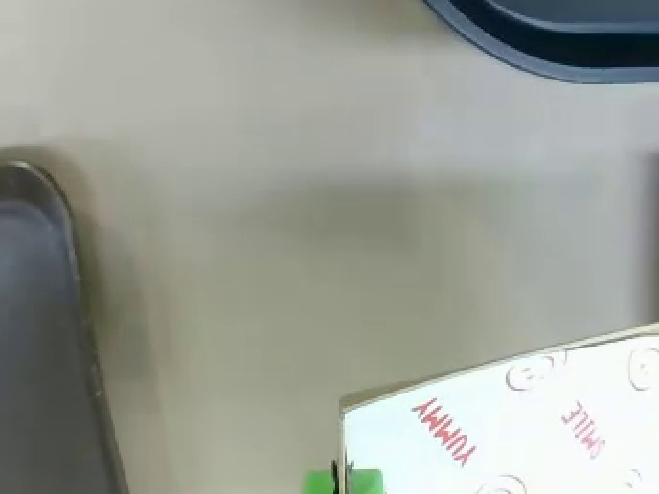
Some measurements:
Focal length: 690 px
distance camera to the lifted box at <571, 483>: 15.8 cm
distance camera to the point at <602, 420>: 16.0 cm
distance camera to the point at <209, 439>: 33.3 cm
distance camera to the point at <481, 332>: 32.7 cm
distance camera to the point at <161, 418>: 32.9 cm
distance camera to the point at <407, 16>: 29.7 cm
